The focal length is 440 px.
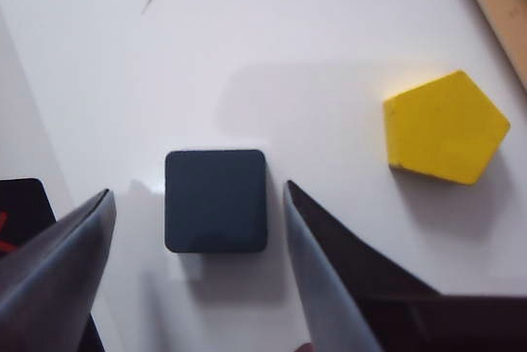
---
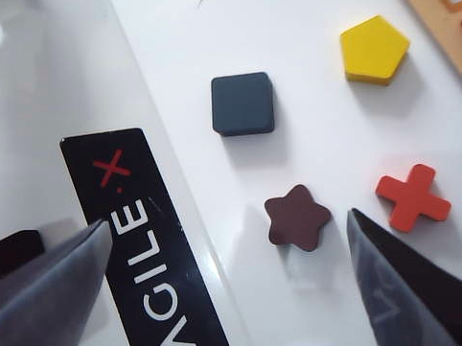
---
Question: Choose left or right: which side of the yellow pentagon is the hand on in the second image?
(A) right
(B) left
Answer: (B)

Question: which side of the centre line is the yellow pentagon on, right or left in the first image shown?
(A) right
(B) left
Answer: (A)

